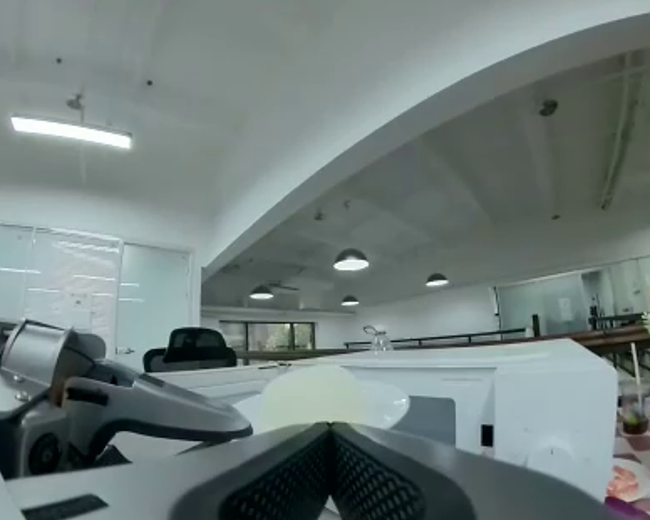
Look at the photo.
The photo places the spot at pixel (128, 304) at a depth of 2.7 metres.
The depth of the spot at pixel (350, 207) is 4.1 metres.
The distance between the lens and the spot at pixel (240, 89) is 2.5 metres.
